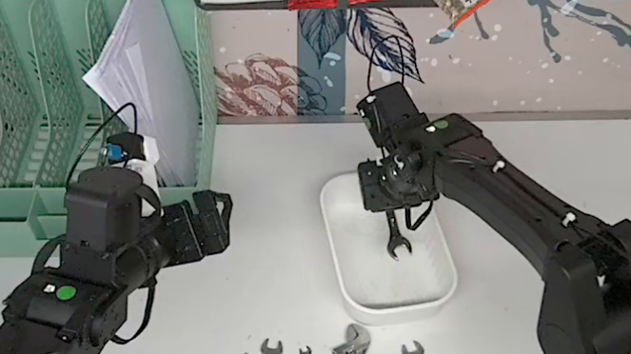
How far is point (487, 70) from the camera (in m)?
1.22
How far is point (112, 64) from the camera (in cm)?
90.0
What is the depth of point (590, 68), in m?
1.22
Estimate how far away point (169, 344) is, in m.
0.95
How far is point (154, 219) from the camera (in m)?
0.71
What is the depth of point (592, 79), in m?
1.24
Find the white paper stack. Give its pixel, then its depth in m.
(147, 64), 0.956 m
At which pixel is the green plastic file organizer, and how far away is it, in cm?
(39, 41), 104.3 cm
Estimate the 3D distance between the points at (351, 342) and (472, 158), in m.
0.37
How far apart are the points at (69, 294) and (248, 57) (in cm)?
71.4
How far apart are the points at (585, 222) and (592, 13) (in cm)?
66.1
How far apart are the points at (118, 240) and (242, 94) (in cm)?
67.4
